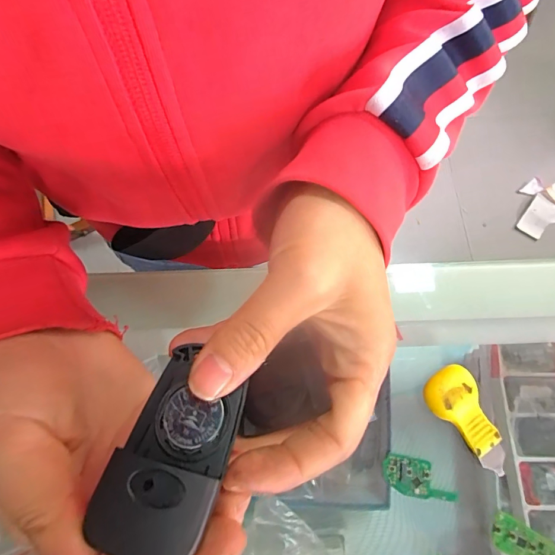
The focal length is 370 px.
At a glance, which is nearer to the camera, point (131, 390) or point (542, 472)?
point (131, 390)

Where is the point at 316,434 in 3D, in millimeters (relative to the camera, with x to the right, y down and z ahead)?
(15, 55, 138)

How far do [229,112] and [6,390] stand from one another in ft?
0.415

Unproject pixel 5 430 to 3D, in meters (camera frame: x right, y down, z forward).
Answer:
(-0.085, 0.047, 0.131)

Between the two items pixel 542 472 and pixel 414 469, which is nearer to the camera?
pixel 414 469

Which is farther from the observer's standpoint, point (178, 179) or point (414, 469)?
point (414, 469)

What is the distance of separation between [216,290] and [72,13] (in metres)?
0.218

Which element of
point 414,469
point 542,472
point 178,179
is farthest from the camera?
point 542,472

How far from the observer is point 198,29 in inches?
4.67

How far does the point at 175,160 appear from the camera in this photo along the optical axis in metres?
0.159

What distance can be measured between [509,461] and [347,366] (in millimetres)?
406

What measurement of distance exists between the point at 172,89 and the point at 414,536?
58.3cm

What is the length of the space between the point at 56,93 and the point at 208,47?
59 millimetres

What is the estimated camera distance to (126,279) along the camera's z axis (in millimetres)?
295

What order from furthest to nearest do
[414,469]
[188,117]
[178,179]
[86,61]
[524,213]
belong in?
[524,213]
[414,469]
[178,179]
[188,117]
[86,61]

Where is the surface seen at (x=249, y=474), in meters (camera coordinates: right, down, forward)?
(-0.008, 0.063, 0.130)

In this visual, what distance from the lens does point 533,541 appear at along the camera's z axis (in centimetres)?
23.7

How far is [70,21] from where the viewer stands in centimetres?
11.3

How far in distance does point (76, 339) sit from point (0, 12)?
0.122 m

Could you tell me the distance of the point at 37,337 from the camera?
0.520 ft

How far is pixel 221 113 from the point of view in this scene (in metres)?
0.147

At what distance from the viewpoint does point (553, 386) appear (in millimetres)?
429

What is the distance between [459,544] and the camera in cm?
48.4
